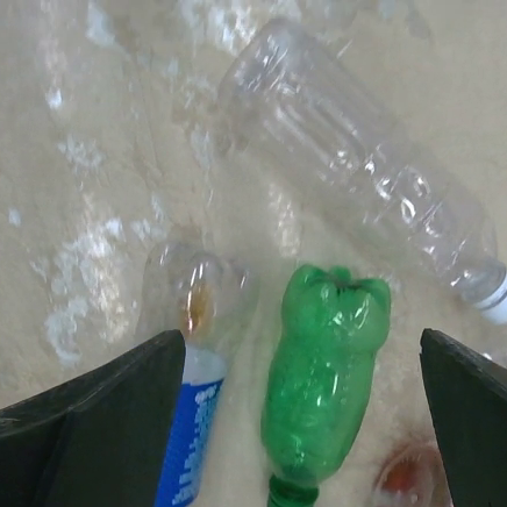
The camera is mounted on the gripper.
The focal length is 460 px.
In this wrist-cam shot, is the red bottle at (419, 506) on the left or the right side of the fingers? right
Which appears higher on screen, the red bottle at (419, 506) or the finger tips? the finger tips
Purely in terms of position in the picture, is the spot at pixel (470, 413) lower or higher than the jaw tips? lower
